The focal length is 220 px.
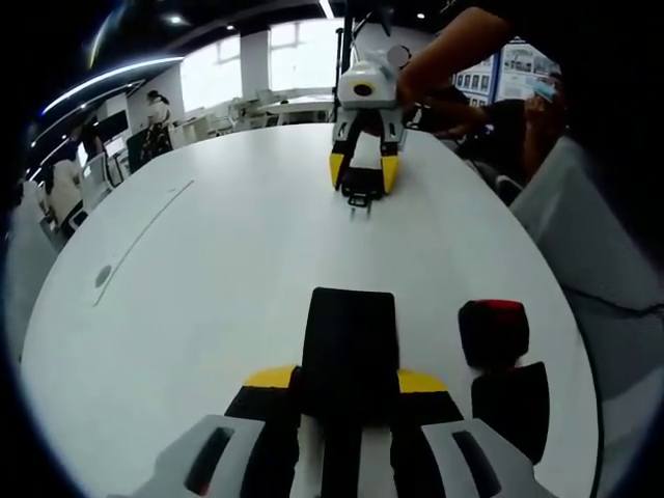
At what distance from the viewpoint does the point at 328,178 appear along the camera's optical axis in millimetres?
300

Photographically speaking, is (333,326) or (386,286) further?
(386,286)

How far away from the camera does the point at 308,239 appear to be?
20.9 centimetres

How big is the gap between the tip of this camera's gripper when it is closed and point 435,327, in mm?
74

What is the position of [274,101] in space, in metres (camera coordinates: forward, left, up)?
(2.019, 0.808, 1.989)

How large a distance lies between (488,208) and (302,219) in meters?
0.272

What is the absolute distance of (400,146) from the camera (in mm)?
252

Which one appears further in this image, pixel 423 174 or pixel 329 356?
pixel 423 174

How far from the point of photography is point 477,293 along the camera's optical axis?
0.167 meters

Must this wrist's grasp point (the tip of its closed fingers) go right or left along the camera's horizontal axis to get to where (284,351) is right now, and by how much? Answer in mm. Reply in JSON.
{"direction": "left", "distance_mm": 41}

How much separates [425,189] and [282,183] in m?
0.209

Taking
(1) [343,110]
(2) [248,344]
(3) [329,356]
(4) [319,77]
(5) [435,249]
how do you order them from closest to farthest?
(3) [329,356]
(2) [248,344]
(5) [435,249]
(1) [343,110]
(4) [319,77]

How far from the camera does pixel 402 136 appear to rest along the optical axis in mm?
247

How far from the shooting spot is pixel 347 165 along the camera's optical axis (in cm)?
27.7

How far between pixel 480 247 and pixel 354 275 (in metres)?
0.150

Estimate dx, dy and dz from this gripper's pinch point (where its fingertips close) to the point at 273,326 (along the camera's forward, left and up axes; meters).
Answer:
(0.030, 0.051, 0.016)

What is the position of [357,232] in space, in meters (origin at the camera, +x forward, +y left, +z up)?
(0.217, -0.016, 0.032)

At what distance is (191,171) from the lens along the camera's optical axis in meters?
0.374

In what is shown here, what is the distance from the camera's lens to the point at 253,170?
0.335 m

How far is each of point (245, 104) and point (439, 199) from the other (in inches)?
173.17

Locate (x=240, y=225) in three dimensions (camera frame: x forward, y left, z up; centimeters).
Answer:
(22.5, 11.3, 4.5)

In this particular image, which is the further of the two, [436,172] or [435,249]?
[436,172]

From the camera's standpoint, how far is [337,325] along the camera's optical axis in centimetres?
10.9

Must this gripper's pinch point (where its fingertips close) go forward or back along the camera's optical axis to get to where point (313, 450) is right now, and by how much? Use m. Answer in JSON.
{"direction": "back", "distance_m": 0.025}

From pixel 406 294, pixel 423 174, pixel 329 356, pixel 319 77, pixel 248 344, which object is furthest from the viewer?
pixel 319 77

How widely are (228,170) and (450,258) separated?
39.5 cm

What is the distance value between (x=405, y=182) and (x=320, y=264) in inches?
8.10
